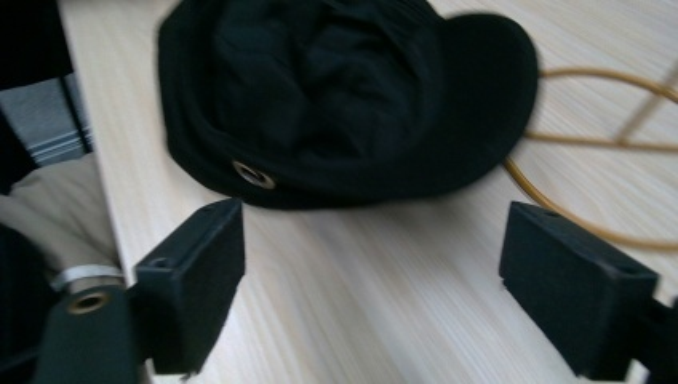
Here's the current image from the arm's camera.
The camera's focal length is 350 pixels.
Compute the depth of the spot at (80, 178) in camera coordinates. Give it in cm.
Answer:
36.0 centimeters
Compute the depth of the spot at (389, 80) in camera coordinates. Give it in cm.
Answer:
24.1 centimeters
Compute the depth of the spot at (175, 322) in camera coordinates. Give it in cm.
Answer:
6.3 centimeters
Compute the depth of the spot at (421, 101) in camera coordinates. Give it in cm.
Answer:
22.8 centimeters
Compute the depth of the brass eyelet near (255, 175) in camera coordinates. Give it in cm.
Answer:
20.1 centimeters
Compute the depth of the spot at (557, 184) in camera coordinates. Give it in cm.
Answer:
22.5 centimeters
